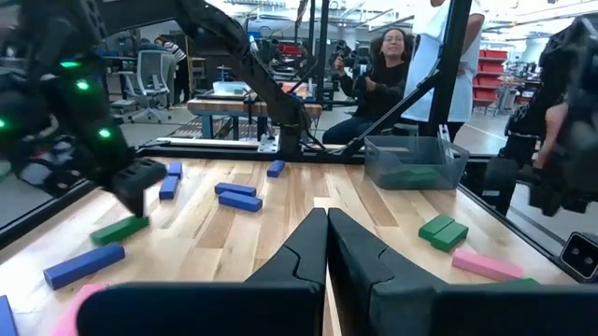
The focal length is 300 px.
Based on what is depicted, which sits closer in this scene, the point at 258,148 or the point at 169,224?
the point at 169,224

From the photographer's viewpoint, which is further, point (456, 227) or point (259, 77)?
point (259, 77)

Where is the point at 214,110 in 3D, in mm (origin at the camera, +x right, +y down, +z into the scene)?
(-513, -357, 1794)

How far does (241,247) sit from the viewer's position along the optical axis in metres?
0.412

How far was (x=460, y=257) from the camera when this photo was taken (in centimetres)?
39.2

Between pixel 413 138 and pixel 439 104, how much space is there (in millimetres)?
102

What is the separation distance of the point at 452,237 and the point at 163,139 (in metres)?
0.745

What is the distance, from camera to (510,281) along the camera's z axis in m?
0.364

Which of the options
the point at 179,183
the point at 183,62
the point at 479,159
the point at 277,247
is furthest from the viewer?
the point at 183,62

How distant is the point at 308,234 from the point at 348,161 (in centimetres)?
70.9

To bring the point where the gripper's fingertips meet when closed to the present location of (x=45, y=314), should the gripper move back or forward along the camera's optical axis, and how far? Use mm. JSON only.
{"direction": "forward", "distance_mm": 183}

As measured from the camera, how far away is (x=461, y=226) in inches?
18.40

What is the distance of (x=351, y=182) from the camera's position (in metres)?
0.661

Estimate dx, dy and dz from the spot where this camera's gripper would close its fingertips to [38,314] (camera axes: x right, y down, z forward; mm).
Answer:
(-265, 121, 183)

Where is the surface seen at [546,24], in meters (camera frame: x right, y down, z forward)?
(3.203, -1.909, 3.915)

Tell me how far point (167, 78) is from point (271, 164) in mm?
4495

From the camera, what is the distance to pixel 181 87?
4.754 m

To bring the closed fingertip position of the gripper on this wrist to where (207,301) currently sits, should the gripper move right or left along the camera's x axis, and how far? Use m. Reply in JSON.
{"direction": "left", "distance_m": 0.021}

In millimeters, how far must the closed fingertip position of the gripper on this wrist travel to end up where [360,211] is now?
435

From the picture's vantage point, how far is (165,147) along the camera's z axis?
776 mm

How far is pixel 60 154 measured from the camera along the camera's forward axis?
0.327 meters

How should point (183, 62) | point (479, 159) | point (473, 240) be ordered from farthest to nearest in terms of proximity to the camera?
point (183, 62), point (479, 159), point (473, 240)

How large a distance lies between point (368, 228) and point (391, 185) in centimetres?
17.9

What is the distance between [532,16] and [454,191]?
4786 mm

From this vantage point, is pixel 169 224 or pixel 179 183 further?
pixel 179 183

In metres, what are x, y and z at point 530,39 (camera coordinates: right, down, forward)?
(3.078, -1.761, 4.020)

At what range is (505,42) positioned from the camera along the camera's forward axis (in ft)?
13.563
